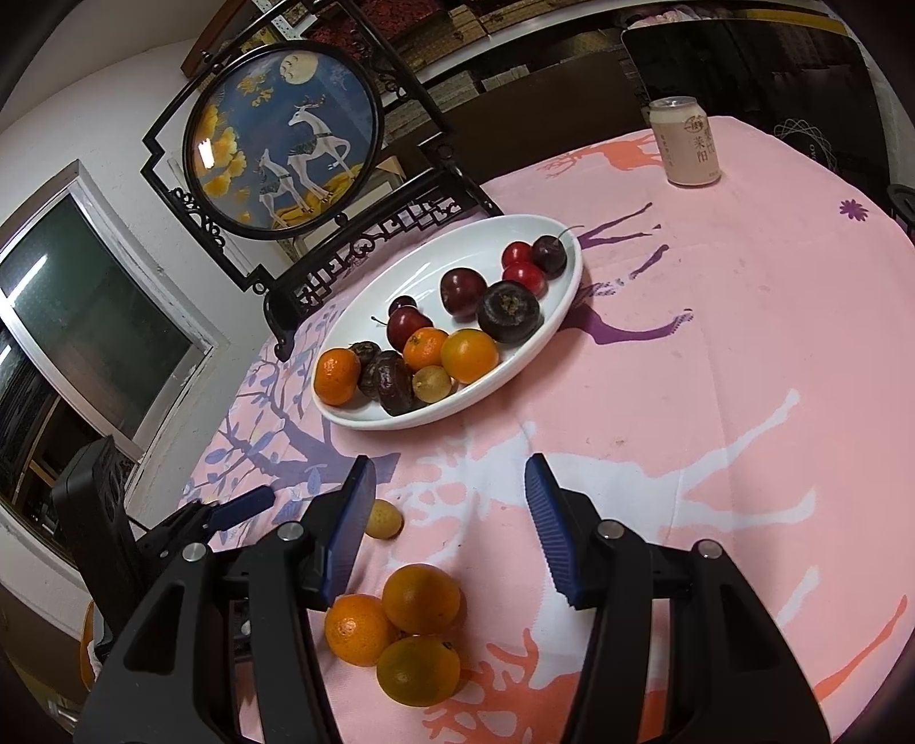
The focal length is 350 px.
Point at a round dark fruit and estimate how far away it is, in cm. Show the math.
Position in the image: (462, 288)
Opposite edges: (450, 314), (470, 269)
Size in the image = sqrt((470 - 450)^2 + (314 - 269)^2) = 49 px
Physical size: about 4.0 cm
Depth = focal length * physical size / size in the image = 350 * 4.0 / 49 = 28.6 cm
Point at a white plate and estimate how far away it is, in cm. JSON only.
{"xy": [474, 246], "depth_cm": 35.2}
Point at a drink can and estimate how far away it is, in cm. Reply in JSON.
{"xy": [678, 119], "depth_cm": 21.1}
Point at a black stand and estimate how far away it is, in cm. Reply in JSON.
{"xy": [440, 194], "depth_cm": 45.9}
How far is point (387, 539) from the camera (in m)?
0.195
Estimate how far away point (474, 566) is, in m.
0.158
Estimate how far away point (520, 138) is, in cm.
91.2
